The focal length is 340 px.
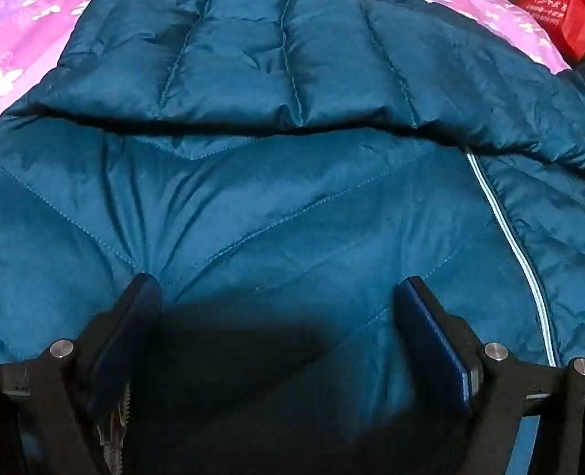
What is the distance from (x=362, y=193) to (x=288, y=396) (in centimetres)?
8.9

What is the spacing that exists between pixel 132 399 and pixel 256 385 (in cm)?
4.0

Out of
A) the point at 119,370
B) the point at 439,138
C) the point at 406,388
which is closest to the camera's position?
the point at 119,370

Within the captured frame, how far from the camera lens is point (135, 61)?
5.63 inches

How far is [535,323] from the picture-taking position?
0.12 metres

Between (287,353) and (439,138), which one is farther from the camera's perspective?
(439,138)

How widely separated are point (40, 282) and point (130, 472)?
0.07 metres

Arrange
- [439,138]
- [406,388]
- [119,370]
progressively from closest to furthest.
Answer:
1. [119,370]
2. [406,388]
3. [439,138]

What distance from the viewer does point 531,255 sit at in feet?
0.46

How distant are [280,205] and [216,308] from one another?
0.05 meters

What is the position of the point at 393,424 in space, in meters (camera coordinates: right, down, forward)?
(0.033, 0.063, 0.099)

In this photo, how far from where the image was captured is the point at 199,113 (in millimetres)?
140

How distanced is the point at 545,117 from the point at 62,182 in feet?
0.93

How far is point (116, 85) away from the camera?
0.441ft

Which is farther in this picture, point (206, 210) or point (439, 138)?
point (439, 138)

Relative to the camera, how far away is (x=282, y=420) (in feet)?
0.32

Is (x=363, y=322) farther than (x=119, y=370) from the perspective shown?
Yes

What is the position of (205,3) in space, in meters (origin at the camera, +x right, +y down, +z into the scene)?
(-0.060, -0.163, 0.194)

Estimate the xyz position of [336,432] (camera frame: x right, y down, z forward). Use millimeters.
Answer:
(14, 63, 97)

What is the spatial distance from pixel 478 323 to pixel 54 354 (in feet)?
0.47

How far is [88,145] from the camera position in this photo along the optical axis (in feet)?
0.43

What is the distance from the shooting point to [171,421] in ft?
0.30

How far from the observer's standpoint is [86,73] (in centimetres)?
13.3
